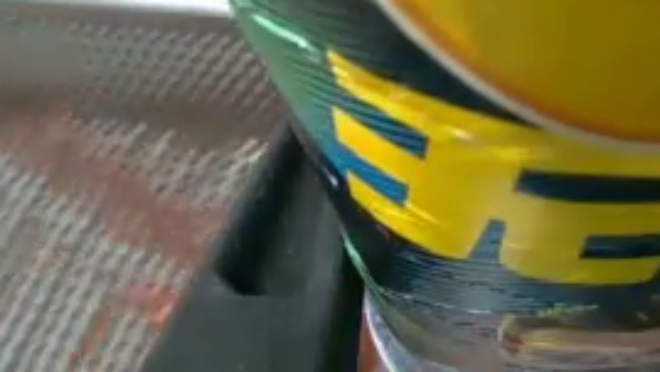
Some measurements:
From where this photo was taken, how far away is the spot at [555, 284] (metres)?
0.071 metres
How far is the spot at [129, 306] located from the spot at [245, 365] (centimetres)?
36.9 centimetres
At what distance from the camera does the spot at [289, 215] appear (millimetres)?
93 millimetres
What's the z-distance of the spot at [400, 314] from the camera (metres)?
0.090 metres
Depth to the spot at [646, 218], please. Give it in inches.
2.4 inches
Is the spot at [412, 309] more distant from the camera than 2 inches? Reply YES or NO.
YES
